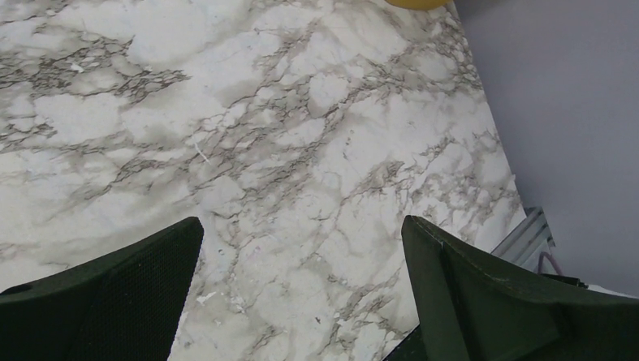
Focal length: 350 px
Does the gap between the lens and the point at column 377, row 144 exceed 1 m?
No.

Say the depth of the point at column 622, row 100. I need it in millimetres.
566 mm.

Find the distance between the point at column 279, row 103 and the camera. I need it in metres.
0.398 m.

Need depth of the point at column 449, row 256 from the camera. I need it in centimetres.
10.2 cm.

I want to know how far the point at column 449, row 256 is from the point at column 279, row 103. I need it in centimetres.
32.6 cm.

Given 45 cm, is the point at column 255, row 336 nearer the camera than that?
Yes.

